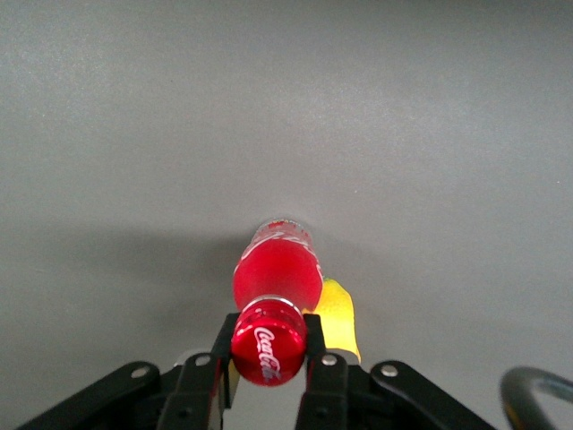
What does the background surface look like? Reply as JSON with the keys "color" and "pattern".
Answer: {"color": "grey", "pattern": "plain"}
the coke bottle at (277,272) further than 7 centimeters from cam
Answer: yes
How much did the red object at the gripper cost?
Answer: Can't tell from the photo
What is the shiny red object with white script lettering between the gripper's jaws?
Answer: A Coca-Cola bottle
